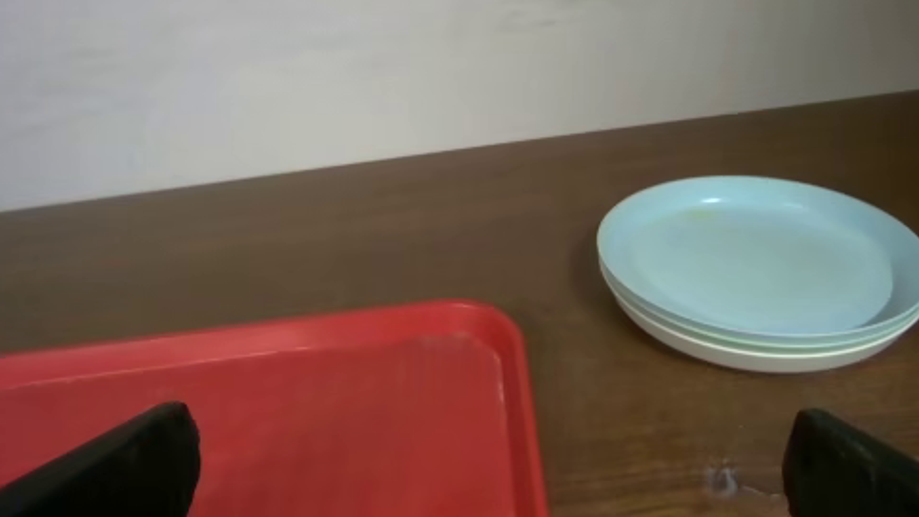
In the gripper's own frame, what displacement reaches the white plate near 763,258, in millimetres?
right: 174, down: 120, forward: 276
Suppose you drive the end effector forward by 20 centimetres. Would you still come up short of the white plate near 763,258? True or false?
True
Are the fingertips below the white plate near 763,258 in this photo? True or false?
True
